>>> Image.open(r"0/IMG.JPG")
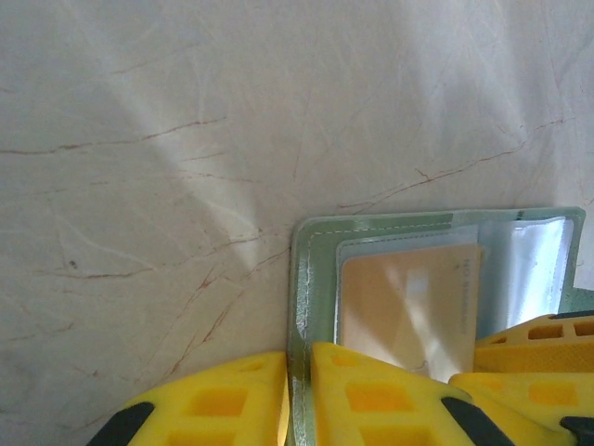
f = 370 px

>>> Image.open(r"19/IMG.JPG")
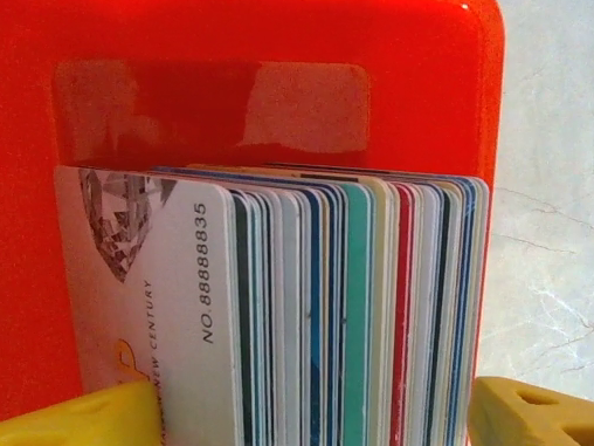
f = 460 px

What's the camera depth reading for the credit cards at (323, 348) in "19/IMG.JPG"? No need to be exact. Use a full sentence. The camera is separated from the credit cards at (323, 348) in "19/IMG.JPG" by 77 mm.
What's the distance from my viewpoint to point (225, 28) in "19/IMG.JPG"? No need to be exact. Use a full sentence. Seen from the camera, point (225, 28) in "19/IMG.JPG" lies at a depth of 105 mm.
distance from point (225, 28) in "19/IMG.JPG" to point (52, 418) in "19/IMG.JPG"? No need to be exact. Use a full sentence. The estimated distance from point (52, 418) in "19/IMG.JPG" to point (225, 28) in "19/IMG.JPG" is 86 mm.
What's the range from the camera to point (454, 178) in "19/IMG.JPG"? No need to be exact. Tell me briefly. Point (454, 178) in "19/IMG.JPG" lies at roughly 86 mm from the camera.
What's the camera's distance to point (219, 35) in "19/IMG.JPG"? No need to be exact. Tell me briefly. The depth at point (219, 35) in "19/IMG.JPG" is 106 mm.
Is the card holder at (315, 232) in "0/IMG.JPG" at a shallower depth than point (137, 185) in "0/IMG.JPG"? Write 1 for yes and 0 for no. 0
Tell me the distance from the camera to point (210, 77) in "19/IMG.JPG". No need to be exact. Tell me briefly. The depth of point (210, 77) in "19/IMG.JPG" is 108 mm.
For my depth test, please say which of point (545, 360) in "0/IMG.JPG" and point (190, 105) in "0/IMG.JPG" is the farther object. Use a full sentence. Of point (545, 360) in "0/IMG.JPG" and point (190, 105) in "0/IMG.JPG", the one sitting further away is point (545, 360) in "0/IMG.JPG".
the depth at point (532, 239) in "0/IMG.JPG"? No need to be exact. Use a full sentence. The camera's distance to point (532, 239) in "0/IMG.JPG" comes out to 144 mm.
